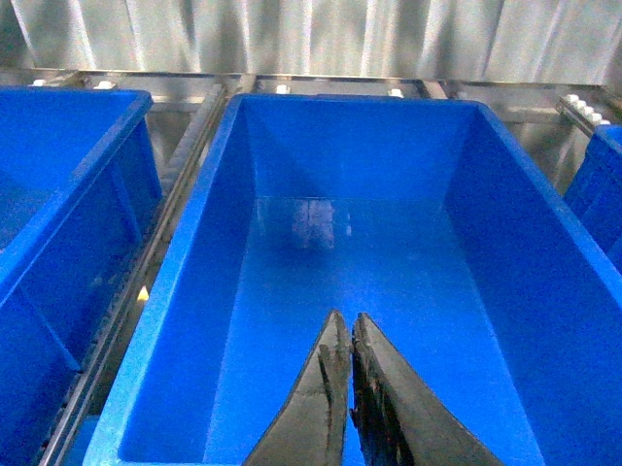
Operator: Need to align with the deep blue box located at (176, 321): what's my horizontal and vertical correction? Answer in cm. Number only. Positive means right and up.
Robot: -11.1, -13.4
